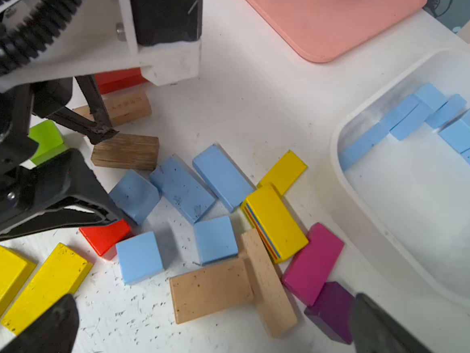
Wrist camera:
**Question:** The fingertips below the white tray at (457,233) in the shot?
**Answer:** yes

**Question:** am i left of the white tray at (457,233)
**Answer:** yes

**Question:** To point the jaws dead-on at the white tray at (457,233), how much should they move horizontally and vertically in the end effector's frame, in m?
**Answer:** right 0.24 m / down 0.10 m

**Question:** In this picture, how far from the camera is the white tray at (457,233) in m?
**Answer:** 0.27 m

